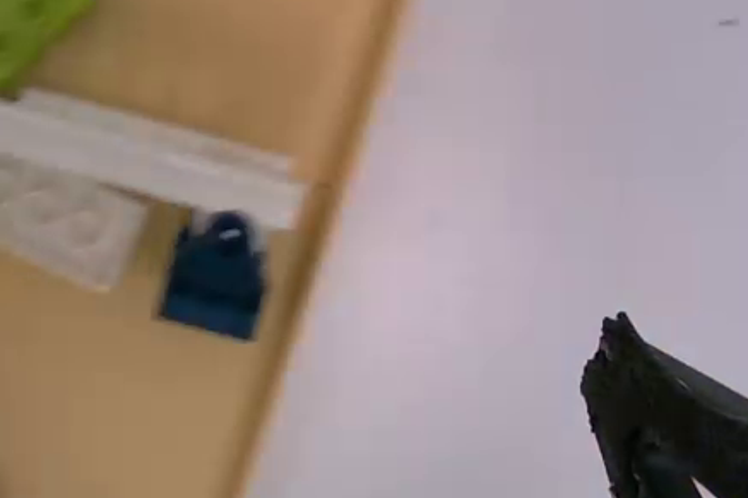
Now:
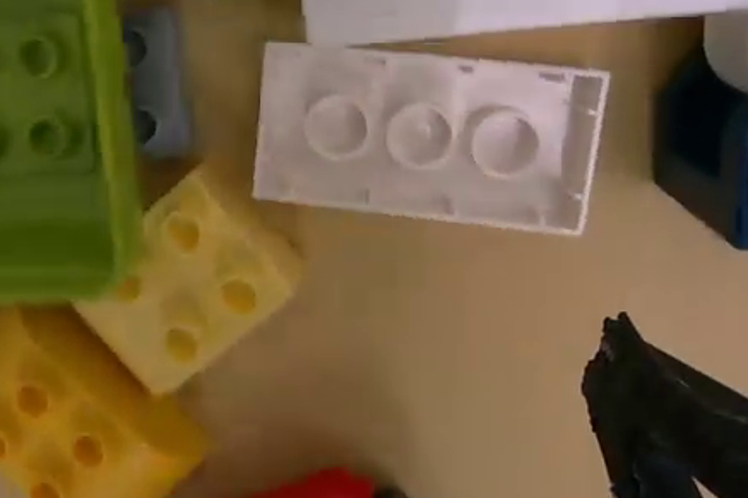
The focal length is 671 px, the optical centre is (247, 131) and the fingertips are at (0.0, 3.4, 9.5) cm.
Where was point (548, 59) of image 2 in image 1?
[134, 193]
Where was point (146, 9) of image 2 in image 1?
out of view
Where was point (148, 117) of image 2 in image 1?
out of view
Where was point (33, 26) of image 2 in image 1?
out of view
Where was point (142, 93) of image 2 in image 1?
out of view
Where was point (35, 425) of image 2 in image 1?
out of view
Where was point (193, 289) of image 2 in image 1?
out of view
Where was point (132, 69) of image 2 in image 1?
out of view
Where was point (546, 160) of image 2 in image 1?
[102, 246]
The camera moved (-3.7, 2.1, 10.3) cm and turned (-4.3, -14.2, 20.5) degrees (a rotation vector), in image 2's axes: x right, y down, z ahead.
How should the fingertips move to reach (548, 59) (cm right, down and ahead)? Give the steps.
In image 1: (134, 193)
Lens distortion: small
Without the rotation = (134, 193) rotated by (4.3, 14.2, -20.5) degrees = (318, 149)
Disparity in x = 318 − 548 = -230 px
Pixels from centre = 318 − 247 = 71 px
Depth = (focal length × move right − pixels from centre × move ahead) ÷ disparity = (671 × (-3.7) − 71 × 10.3) ÷ (-230) = (-2482.7 − 731.3) ÷ (-230) = -3214 ÷ (-230) = 14.0 cm
Right of the camera = (x − centre x) × depth ÷ focal length = (548 − 247) × 14.0 ÷ 671 = 6.3 cm
Down from the camera = (y − centre y) × depth ÷ focal length = (59 − 131) × 14.0 ÷ 671 = -1.5 cm
Offset = (right, down, depth) − fingertips = (6.3, -1.5, 14.0) − (0.0, 3.4, 9.5) = (6.3, -4.9, 4.5) cm
Between the fingers? no
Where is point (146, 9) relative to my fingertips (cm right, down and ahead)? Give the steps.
In image 1: out of view, so can't triangulate
Estimated depth ≈ 14.2 cm
Right of the camera = (x − centre x) × depth ÷ focal length = (146 − 247) × 14.2 ÷ 671 = -2.1 cm
Down from the camera = (y − centre y) × depth ÷ focal length = (9 − 131) × 14.2 ÷ 671 = -2.6 cm
Offset = (right, down, depth) − fingertips = (-2.1, -2.6, 14.2) − (0.0, 3.4, 9.5) = (-2.1, -6.0, 4.7) cm
Between the fingers? no
